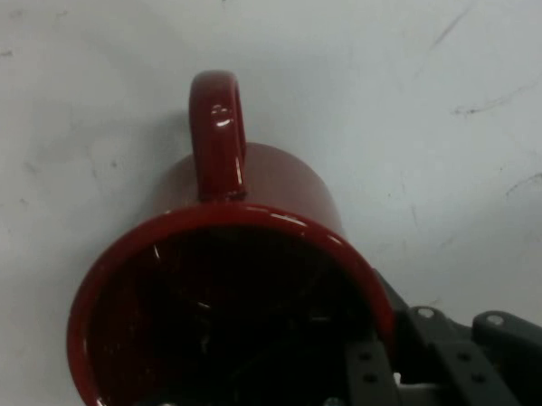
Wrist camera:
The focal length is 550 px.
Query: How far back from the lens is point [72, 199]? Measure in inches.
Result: 9.5 inches
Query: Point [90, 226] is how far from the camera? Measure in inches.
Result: 9.7 inches
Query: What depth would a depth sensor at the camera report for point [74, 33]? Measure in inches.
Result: 8.6 inches
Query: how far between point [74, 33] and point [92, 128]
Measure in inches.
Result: 1.5 inches
